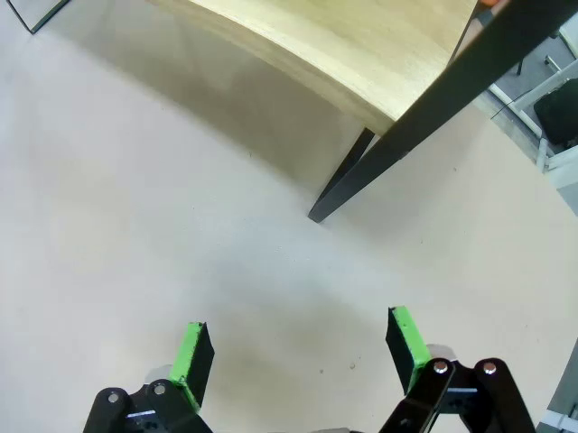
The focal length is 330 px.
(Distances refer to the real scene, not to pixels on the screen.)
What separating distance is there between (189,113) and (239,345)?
19.7 cm

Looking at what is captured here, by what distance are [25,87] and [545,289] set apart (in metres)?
0.623

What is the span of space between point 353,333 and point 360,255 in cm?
6.4

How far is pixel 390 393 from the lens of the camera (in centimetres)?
24.5

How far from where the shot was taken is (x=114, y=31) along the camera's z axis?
0.265m

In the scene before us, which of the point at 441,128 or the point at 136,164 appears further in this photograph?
the point at 441,128

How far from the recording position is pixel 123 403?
7.9 centimetres

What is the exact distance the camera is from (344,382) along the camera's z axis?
242mm

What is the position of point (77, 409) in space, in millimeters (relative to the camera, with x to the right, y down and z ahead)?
(-187, 164, 207)

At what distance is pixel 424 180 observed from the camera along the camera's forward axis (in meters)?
0.281

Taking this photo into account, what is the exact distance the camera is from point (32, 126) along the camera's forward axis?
23.9 centimetres

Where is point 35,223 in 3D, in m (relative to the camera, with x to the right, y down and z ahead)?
(-0.228, 0.000, 0.228)

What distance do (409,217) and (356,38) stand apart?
0.195 m

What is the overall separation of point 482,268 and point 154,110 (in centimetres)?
33.9

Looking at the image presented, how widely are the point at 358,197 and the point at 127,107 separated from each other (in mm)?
220

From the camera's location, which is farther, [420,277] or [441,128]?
[441,128]

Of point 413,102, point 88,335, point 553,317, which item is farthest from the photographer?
point 553,317

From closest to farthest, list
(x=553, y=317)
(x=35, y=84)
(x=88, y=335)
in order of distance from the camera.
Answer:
(x=88, y=335), (x=35, y=84), (x=553, y=317)

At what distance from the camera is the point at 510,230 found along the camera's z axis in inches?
11.35

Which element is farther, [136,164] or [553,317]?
[553,317]

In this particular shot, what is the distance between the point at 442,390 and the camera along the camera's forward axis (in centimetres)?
7.6

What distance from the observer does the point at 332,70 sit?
0.104m

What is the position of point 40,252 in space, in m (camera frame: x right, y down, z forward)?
(-0.219, 0.025, 0.225)
